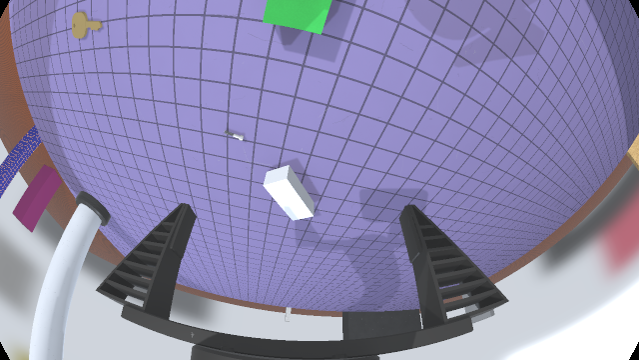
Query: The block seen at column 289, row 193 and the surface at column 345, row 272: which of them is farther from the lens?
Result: The surface at column 345, row 272 is further away.
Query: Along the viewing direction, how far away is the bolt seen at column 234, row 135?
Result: Estimated at 17.6 centimetres.
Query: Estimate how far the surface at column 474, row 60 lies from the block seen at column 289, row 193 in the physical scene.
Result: Roughly 19.7 centimetres.
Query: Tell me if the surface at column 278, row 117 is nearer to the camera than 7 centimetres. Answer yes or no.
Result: No.
